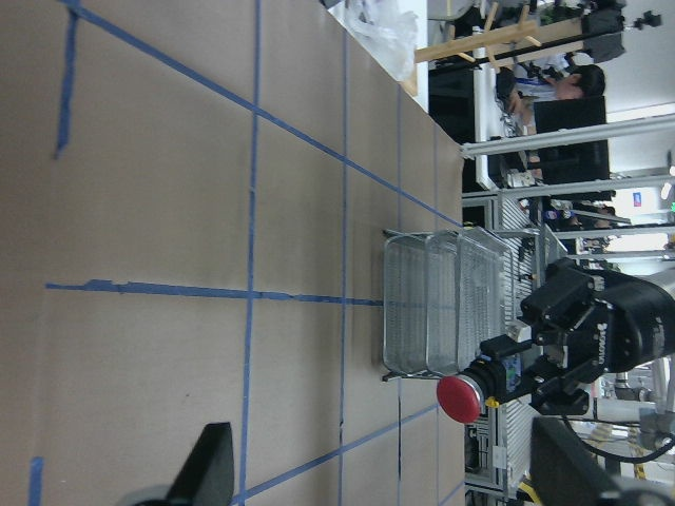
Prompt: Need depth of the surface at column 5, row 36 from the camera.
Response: About 14.7 inches.

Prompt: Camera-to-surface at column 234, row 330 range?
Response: About 23.0 inches.

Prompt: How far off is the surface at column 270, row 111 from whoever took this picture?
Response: About 25.9 inches.

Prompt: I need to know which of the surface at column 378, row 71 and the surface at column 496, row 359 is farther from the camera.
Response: The surface at column 378, row 71.

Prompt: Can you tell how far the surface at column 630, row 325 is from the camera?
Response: About 17.4 inches.

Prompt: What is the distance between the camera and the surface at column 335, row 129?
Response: About 32.0 inches.

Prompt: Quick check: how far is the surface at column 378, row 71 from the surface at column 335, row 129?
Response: About 9.1 inches.

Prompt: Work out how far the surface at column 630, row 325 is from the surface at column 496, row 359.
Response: About 4.8 inches.

